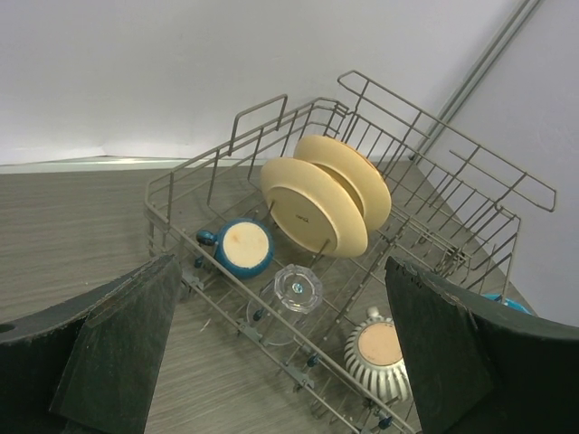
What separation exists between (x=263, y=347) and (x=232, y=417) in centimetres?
10.2

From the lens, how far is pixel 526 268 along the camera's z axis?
2.616ft

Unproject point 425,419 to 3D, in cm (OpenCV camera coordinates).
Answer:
(4.2, 6.3, 11.0)

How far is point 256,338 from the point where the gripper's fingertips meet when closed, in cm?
31.1

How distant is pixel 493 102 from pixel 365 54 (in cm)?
35.8

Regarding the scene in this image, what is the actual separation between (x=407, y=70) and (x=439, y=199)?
1.083 ft

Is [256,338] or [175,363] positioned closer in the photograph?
[256,338]

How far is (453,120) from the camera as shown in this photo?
931 millimetres

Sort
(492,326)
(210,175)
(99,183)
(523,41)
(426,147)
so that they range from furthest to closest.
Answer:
(426,147) > (523,41) > (210,175) > (99,183) > (492,326)

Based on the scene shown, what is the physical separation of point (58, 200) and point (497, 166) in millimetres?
911

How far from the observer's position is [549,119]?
2.402 ft

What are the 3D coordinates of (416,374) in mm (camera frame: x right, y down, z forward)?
(42, 52, 117)

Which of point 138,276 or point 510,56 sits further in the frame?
point 510,56

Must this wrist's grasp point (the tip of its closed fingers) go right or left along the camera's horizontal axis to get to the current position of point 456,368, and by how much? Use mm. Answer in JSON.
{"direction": "right", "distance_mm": 46}

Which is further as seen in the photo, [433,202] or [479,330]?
[433,202]

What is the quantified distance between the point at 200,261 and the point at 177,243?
148mm

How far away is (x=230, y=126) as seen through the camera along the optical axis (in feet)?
2.358

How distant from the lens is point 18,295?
1.490ft

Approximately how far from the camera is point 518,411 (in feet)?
0.225

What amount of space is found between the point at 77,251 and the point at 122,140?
0.765ft

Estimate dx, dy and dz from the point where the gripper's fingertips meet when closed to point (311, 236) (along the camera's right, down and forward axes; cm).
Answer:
(3.6, 0.9, 40.1)

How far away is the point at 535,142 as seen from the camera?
76.0cm

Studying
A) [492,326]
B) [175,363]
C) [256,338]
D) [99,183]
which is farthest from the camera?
[99,183]

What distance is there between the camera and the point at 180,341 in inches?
18.94

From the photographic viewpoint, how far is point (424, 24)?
2.304ft

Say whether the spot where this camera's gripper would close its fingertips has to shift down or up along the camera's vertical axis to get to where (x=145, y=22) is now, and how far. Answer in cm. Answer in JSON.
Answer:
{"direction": "up", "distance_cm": 30.5}

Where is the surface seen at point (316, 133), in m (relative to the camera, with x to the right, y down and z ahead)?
(0.059, -0.194, 0.806)
